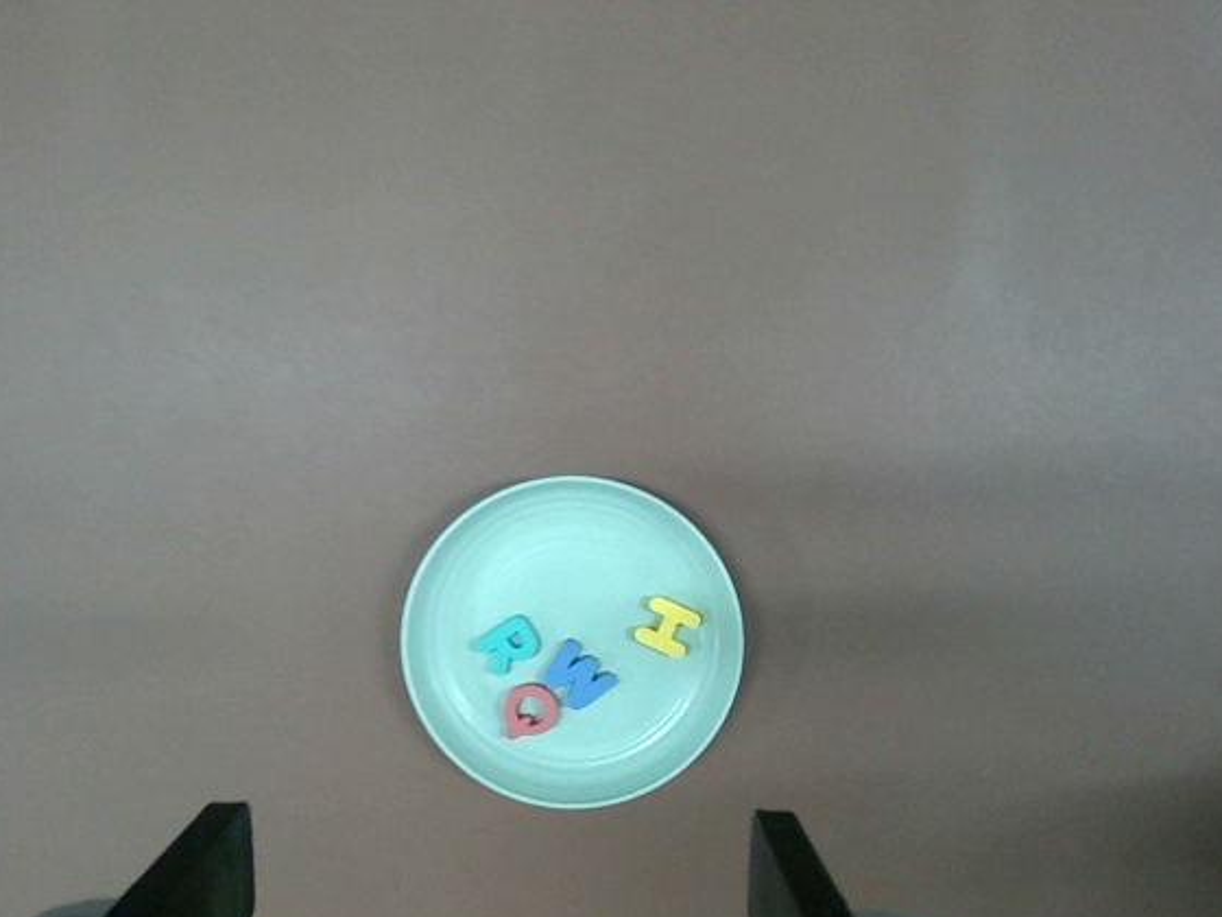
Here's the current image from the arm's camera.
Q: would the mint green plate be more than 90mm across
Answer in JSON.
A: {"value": true}
